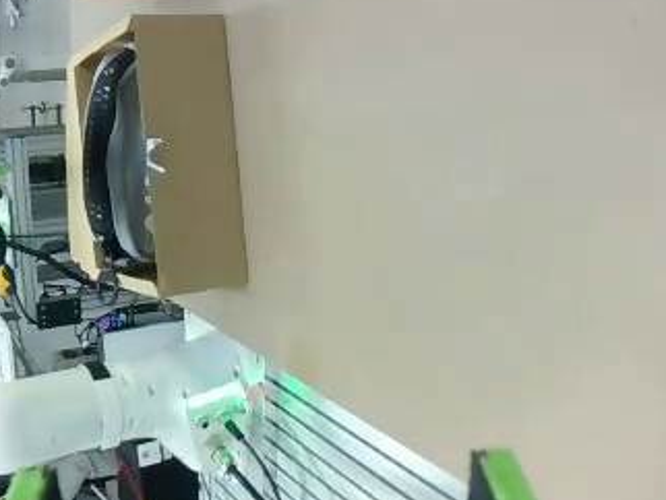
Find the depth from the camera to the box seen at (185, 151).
61.7 centimetres
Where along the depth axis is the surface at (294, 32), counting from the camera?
54.6 centimetres
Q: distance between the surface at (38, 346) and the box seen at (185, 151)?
216.7 centimetres
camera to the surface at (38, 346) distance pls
252.6 centimetres
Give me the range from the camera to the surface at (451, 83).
42.5 centimetres
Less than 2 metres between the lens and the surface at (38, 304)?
No
